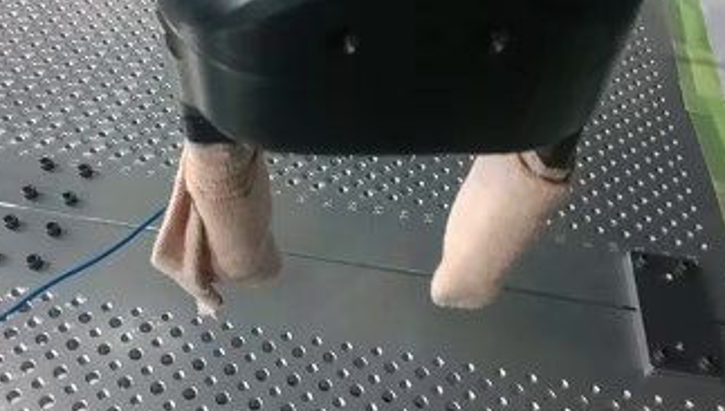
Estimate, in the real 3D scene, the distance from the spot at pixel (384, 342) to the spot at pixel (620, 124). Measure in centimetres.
Close to 32.6 centimetres.

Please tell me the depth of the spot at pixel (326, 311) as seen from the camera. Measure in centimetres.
Maybe 45.7 centimetres.

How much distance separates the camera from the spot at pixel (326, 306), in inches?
It's about 18.1 inches away.

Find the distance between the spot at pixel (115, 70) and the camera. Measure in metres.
It's 0.600 metres away.

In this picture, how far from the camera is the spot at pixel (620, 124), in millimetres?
Close to 629 millimetres.

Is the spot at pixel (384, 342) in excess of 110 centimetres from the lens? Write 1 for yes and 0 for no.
0

